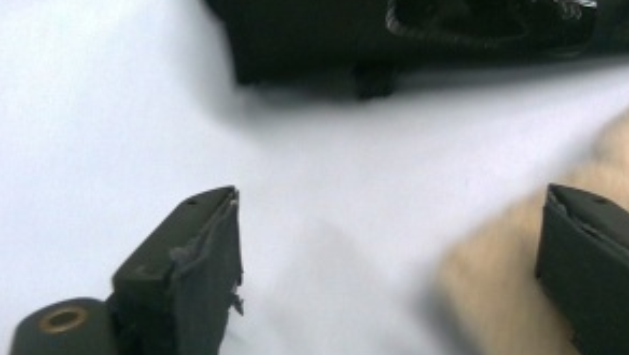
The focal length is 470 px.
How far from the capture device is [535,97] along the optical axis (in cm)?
15.3

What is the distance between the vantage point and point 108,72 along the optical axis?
0.552 ft

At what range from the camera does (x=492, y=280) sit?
95mm

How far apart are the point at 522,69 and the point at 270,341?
124 mm

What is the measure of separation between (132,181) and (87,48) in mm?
64

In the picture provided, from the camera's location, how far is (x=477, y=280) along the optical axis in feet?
0.31

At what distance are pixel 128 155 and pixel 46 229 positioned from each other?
3.0 centimetres

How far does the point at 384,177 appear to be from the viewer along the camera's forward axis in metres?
0.14

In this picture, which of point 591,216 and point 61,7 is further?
point 61,7

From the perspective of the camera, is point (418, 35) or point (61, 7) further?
point (61, 7)

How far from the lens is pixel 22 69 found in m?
0.17

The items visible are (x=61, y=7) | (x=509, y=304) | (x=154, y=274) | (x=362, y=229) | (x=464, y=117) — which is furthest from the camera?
(x=61, y=7)

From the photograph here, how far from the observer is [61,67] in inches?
6.69

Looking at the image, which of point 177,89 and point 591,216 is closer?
point 591,216

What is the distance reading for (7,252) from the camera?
13.2cm

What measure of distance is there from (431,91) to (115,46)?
0.374ft

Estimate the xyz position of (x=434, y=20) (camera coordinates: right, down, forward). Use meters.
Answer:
(0.037, -0.048, 0.142)

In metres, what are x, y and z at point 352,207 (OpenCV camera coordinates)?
(0.011, 0.009, 0.133)

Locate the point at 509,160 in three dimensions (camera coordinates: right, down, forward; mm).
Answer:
(60, -5, 140)

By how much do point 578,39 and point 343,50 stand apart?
0.08 metres

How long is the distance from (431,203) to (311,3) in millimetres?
69

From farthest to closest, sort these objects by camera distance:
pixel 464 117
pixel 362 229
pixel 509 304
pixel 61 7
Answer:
pixel 61 7 > pixel 464 117 > pixel 362 229 > pixel 509 304

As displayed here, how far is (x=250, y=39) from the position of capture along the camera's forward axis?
0.14 meters
